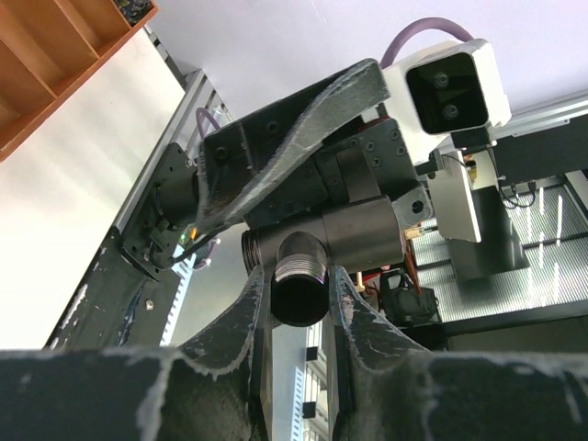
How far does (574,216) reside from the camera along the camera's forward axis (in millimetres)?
4016

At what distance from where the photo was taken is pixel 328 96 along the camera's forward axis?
7.30 inches

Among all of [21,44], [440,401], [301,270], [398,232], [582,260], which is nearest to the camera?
[440,401]

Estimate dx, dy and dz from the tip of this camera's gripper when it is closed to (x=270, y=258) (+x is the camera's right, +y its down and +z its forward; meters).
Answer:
(-0.013, -0.003, 0.013)

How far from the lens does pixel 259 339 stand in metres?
0.082

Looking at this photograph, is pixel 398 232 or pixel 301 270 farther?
pixel 398 232

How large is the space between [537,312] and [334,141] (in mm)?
4331

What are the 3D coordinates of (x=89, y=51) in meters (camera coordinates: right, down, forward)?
(-0.200, -0.165, 0.393)

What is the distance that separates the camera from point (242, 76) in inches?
28.06

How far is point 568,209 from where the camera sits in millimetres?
4078

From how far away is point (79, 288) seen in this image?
0.377 m

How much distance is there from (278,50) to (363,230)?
1.964 feet

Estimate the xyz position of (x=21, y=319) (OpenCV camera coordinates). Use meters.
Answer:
(-0.217, 0.079, 0.320)

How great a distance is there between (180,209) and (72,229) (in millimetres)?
125

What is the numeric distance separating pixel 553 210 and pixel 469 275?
1155 millimetres

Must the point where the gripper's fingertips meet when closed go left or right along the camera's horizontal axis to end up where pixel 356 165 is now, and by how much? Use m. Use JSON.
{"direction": "right", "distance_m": 0.030}

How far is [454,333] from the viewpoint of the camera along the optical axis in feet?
13.004

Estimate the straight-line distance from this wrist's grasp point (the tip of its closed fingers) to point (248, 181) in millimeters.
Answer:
50

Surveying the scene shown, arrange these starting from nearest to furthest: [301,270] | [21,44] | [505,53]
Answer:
[301,270], [21,44], [505,53]

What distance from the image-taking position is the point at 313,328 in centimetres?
8.6

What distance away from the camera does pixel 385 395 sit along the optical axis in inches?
1.25

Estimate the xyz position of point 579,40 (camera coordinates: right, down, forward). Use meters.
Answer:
(0.464, -0.292, 0.623)

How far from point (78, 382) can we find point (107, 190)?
447 millimetres

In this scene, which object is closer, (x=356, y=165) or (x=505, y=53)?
(x=356, y=165)

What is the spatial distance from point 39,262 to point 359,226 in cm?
31.3

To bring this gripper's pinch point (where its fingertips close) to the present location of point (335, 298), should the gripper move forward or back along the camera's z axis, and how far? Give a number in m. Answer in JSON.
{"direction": "back", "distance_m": 0.045}

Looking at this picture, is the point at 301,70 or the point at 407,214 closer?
the point at 407,214
